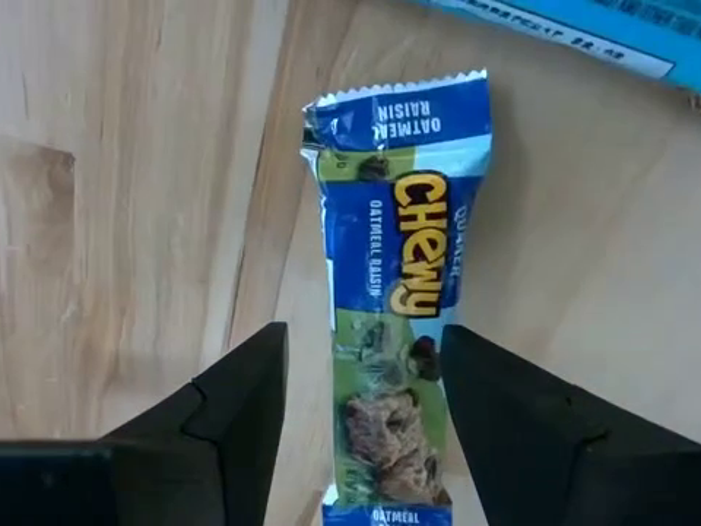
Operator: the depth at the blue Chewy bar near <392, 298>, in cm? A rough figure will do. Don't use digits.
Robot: Eleven centimetres.
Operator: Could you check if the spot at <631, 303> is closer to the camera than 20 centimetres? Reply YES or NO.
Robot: YES.
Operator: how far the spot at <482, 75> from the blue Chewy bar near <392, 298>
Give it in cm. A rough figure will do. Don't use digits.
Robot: Five centimetres.
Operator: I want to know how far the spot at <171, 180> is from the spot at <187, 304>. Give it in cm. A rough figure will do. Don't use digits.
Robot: Four centimetres.
